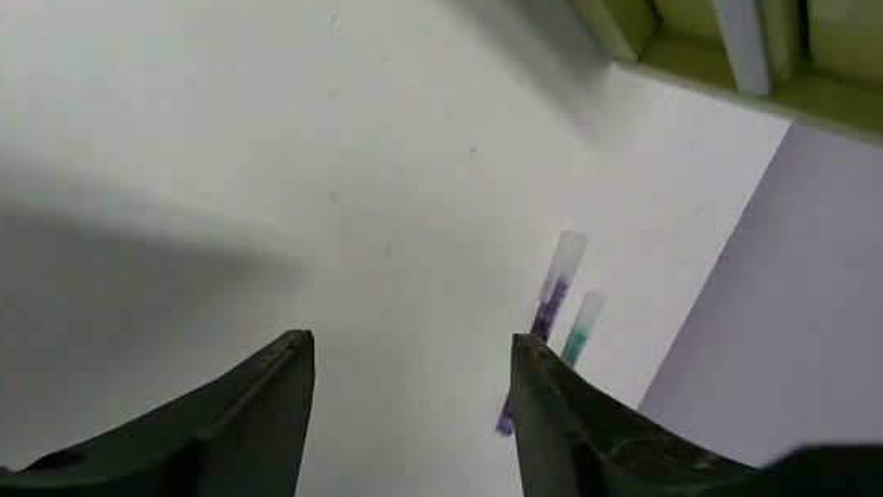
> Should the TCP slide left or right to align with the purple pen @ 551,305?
right
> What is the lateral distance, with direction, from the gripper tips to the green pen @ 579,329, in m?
0.104 to the right
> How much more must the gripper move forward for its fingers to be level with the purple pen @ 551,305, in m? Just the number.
0.136
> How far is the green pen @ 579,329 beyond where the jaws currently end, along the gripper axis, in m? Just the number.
0.164
